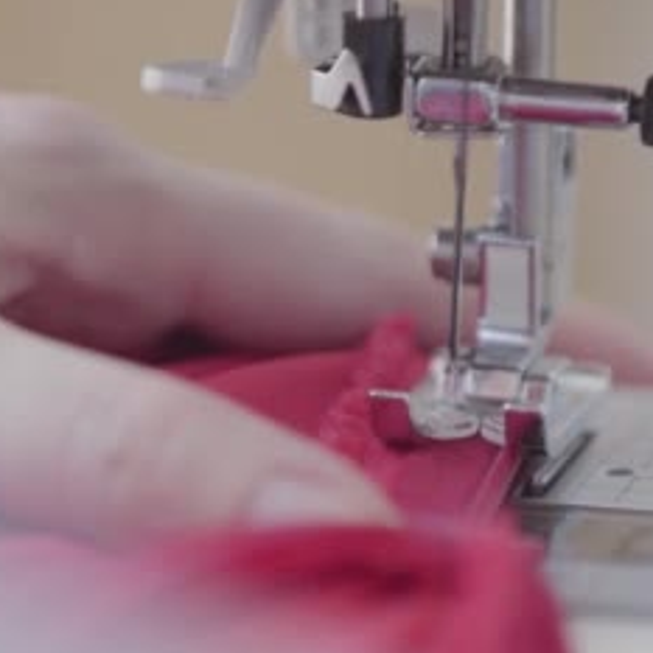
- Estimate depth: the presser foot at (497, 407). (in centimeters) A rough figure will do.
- About 40 cm.
